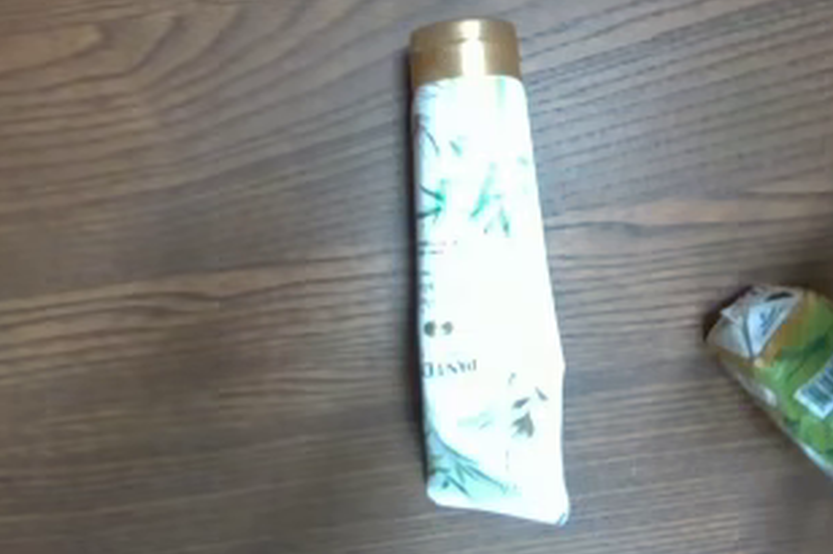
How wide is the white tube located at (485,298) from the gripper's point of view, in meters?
0.053

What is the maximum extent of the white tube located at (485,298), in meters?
0.202

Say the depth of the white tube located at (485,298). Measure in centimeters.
35.6

